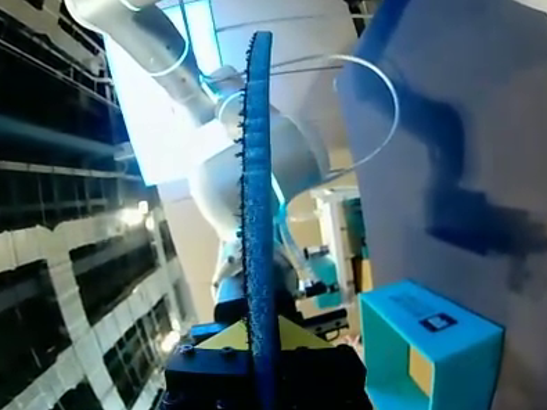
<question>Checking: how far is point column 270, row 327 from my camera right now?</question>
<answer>Maybe 0.078 metres.</answer>
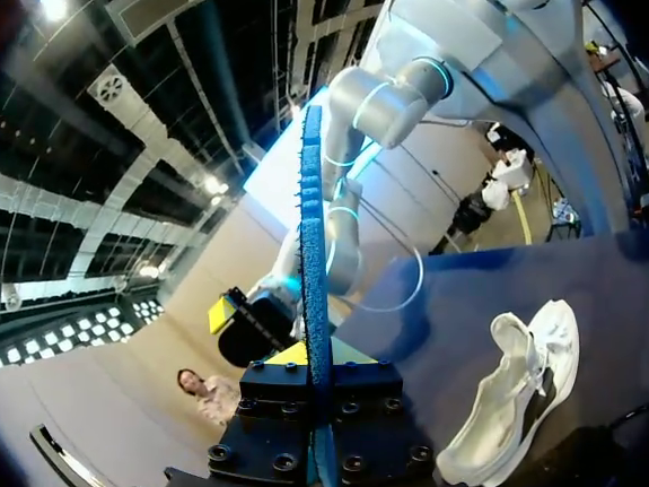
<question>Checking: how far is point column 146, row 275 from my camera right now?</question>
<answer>Maybe 5.295 metres.</answer>
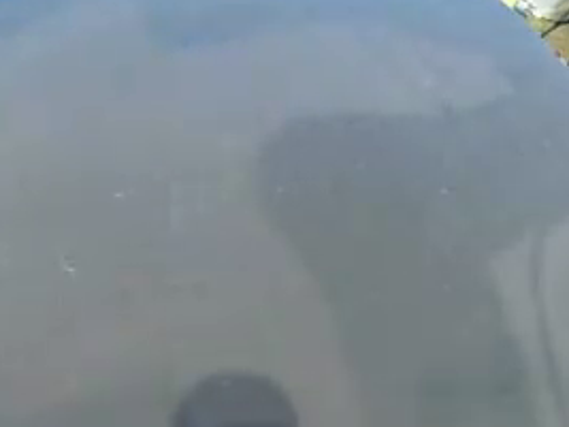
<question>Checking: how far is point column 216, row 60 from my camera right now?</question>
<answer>Maybe 0.376 metres.</answer>
